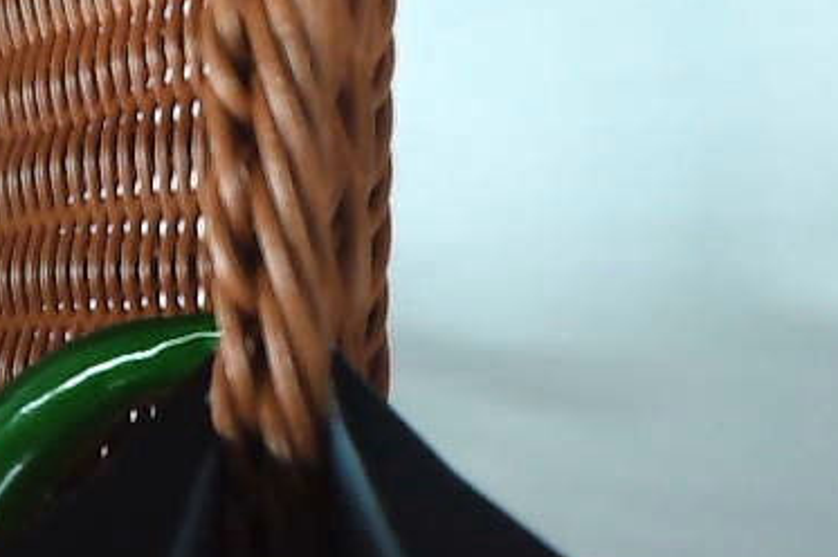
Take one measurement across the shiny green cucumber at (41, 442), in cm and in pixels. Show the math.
Actual span: about 1.7 cm
Edges: (1, 394), (64, 470)
Span in pixels = sqrt((64 - 1)^2 + (470 - 394)^2) = 99 px
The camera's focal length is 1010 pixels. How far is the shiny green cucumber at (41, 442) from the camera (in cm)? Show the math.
Distance from the camera = focal length * actual span / span in pixels = 1010 * 1.7 / 99 = 17.3 cm
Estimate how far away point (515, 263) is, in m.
0.32
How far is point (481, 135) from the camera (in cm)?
34.3
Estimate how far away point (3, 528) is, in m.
0.17
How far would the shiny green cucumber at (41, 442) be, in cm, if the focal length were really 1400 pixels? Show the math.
Distance from the camera = focal length * actual span / span in pixels = 1400 * 1.7 / 99 = 24.0 cm
